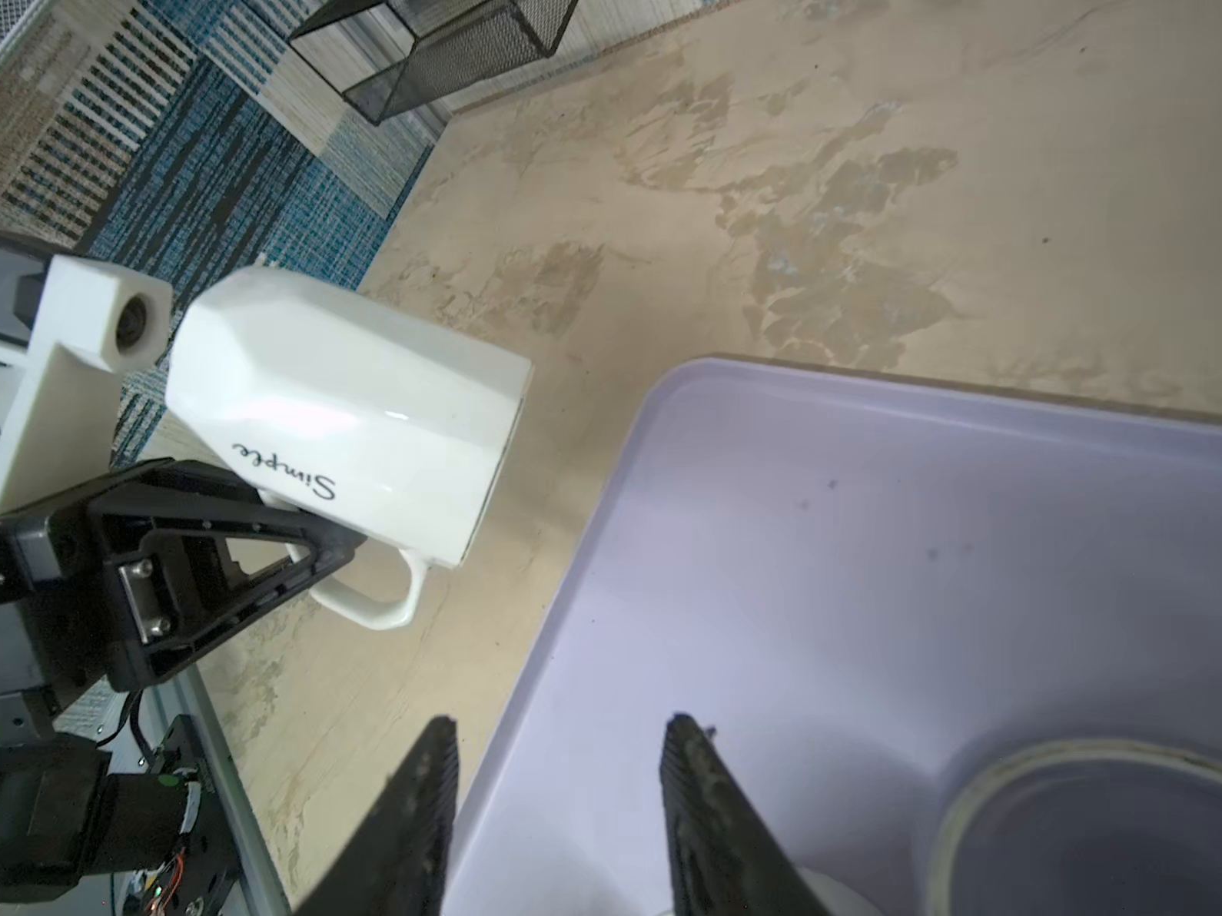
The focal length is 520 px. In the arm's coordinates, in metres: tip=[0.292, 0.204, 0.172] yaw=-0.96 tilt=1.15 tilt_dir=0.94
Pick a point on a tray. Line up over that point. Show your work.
Tray: at (950, 559)
Where the gripper would land: (789, 781)
Gap right in the picture ~ 0.076 m
Gap up in the picture ~ 0.065 m
Picture right, in the arm's axes = (cos(yaw), sin(yaw)) = (cos(-0.96), sin(-0.96)) = (0.574, -0.819)
Picture up, in the arm's axes = (-sin(yaw), cos(yaw)) = (0.819, 0.574)
Move = gap right * picture right + gap up * picture up = 0.076 * (0.574, -0.819) + 0.065 * (0.819, 0.574) = (0.097, -0.025) m
Target = tip + move = (0.292, 0.204) + (0.097, -0.025) = (0.389, 0.179) m
Length of the move = sqrt(0.097**2 + (-0.025)**2) = 0.100 m
Lined up before the move (within 0.02 m)? 0.100 >= 0.02, so no
